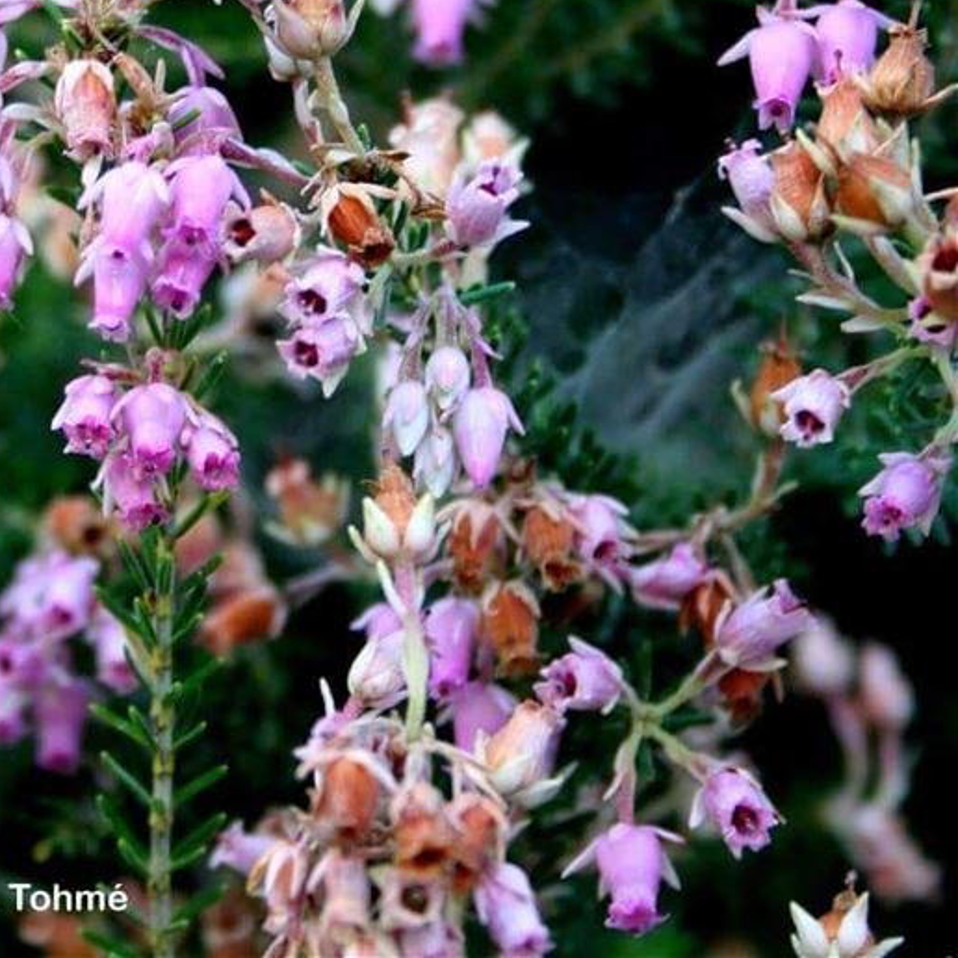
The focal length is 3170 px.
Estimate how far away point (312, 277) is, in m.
0.15
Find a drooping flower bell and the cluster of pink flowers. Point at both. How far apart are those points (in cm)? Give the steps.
Drooping flower bell: pixel (776, 65), depth ≈ 15.9 cm
Cluster of pink flowers: pixel (867, 756), depth ≈ 21.3 cm
Gap in the image plane ≈ 4.3 cm
Depth gap = 21.3 − 15.9 = 5.4 cm
Straight-line distance = √(gap in the image plane² + depth gap²) = √(4.3² + 5.4²) = 6.9 cm
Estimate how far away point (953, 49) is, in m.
0.19
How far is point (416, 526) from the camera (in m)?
0.15
